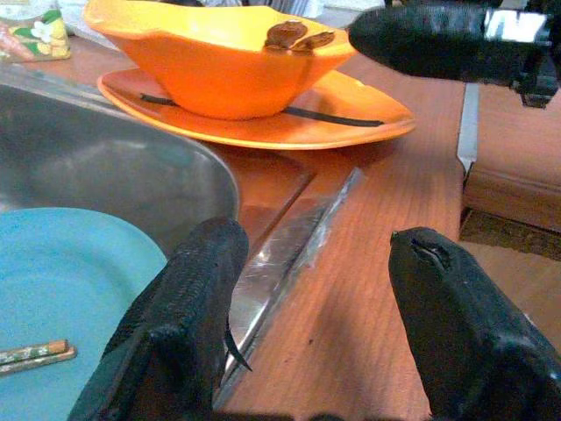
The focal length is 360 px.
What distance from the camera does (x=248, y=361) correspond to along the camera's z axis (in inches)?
4.95

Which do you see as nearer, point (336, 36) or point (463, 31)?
point (463, 31)

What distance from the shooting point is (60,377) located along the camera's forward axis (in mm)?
187

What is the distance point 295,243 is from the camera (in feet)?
0.547

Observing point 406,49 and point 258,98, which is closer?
point 406,49

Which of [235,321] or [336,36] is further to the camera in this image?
[336,36]

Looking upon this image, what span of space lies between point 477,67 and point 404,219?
0.083 m

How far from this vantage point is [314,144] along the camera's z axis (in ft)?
0.668

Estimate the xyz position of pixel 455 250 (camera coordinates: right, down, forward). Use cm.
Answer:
(3.9, 0.9, 7.9)

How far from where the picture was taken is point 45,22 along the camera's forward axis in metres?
0.360

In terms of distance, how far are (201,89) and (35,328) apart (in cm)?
17.5

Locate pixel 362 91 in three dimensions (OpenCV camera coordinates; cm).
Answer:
(7.4, -11.3, 32.7)

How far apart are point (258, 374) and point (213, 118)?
0.179 m

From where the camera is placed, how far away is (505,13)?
143mm

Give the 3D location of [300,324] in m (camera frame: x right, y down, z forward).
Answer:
(0.007, 0.044, 0.139)

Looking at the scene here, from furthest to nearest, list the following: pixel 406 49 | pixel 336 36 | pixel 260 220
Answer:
pixel 336 36 → pixel 260 220 → pixel 406 49

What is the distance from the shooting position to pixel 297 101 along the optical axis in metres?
0.312

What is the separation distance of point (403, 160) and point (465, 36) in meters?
0.114

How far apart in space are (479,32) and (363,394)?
0.491 feet

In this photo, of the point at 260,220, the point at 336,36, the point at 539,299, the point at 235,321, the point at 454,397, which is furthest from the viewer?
the point at 539,299

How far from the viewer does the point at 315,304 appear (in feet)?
0.484

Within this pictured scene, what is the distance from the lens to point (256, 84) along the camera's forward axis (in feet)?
0.702
